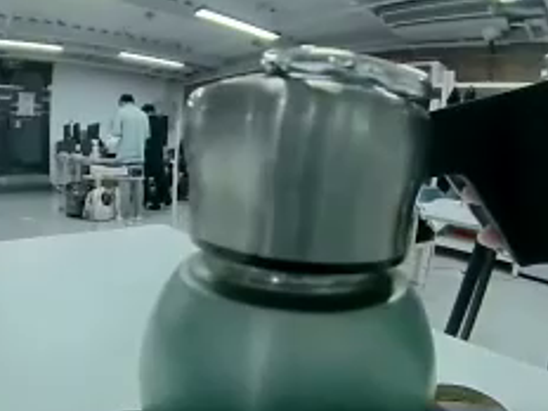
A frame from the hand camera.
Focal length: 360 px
i wonder if the lid is wider than 11 centimetres
Write 1 for yes and 0 for no. 0
Depth to the lid, please. Roughly is fine. Spell it out. Seven centimetres.
